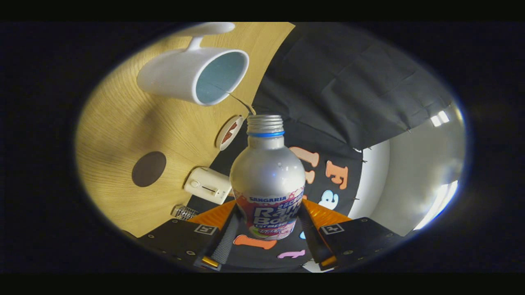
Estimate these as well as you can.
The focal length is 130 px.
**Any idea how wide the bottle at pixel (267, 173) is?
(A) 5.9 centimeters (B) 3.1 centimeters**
A

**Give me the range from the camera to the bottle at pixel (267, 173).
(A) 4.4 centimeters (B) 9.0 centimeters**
B

